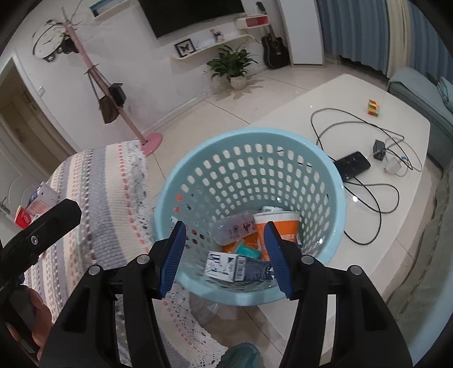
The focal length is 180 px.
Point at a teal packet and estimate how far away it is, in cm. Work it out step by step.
Location: (247, 250)
Opposite edges: (236, 248), (261, 254)
Size in pixels = sqrt((261 - 236)**2 + (254 - 248)**2) = 26 px
Actual size ~ 5.4 cm
Depth = focal length * actual size / size in pixels = 180 * 5.4 / 26 = 37.4 cm
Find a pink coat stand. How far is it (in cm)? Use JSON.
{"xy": [122, 113], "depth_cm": 126.8}
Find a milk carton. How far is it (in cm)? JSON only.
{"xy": [238, 267], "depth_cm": 21.3}
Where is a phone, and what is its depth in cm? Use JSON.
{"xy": [352, 164], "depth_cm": 45.3}
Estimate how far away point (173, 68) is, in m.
1.460
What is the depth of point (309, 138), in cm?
58.6
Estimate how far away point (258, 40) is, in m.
1.653
